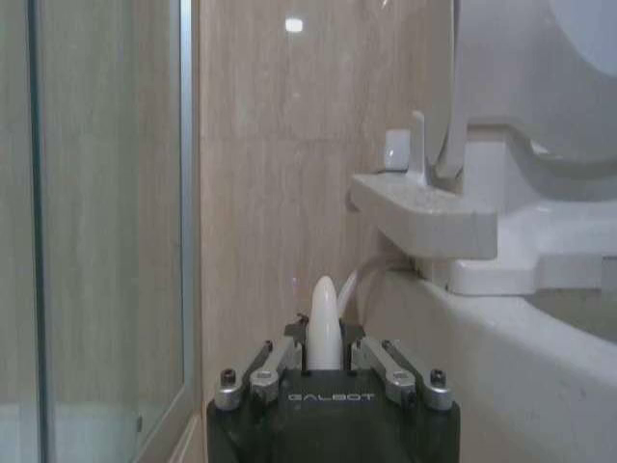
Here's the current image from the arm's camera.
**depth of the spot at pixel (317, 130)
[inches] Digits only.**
26.0

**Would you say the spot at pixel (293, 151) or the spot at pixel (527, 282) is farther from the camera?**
spot at pixel (293, 151)

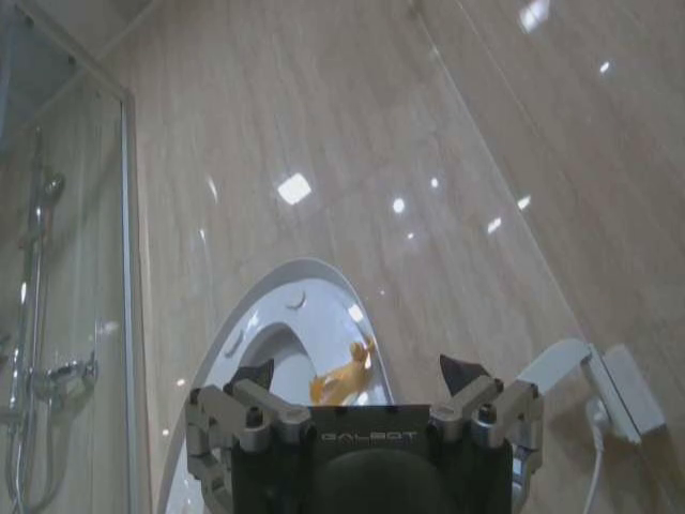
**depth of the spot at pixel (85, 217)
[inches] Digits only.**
44.4

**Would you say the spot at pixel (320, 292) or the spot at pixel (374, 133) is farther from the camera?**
spot at pixel (374, 133)

